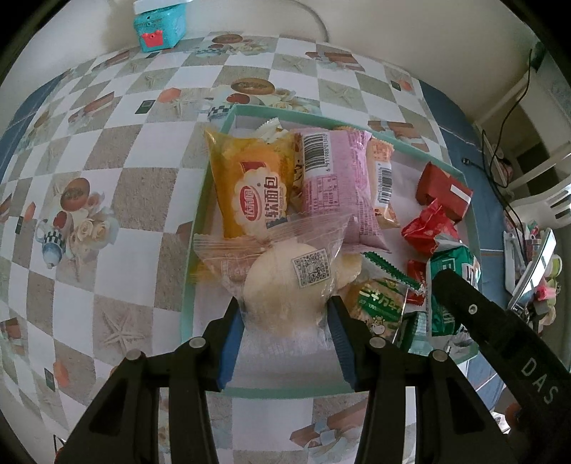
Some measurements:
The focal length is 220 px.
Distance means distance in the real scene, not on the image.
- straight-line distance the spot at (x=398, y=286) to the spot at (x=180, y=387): 15.8 centimeters
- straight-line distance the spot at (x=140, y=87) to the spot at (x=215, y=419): 37.8 centimeters
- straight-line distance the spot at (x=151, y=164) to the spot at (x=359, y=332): 20.8 centimeters
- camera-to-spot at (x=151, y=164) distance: 16.7 centimeters
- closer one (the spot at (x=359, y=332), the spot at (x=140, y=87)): the spot at (x=359, y=332)
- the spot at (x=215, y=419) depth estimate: 12.6 centimeters
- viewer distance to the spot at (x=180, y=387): 5.1 centimeters
